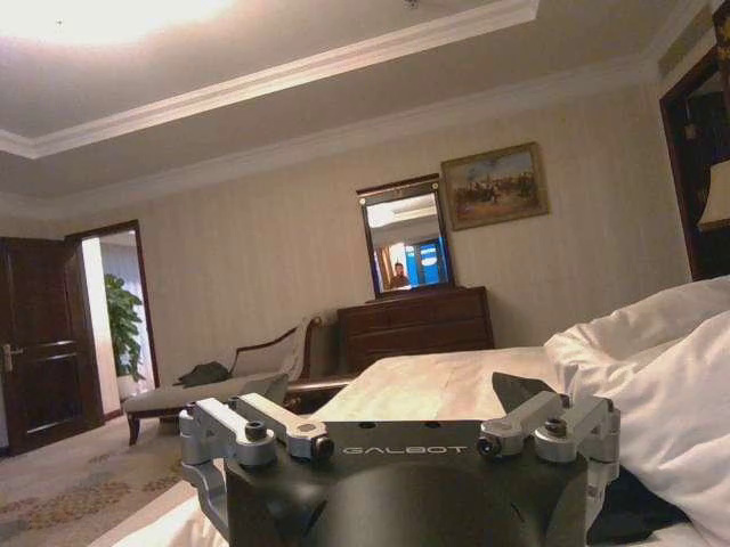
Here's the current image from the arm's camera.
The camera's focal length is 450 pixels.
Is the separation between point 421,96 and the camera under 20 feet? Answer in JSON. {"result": true}
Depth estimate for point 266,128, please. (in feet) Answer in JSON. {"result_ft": 11.9}
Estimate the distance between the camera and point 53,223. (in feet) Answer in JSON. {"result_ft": 14.5}
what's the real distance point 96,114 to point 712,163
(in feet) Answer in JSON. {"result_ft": 14.0}
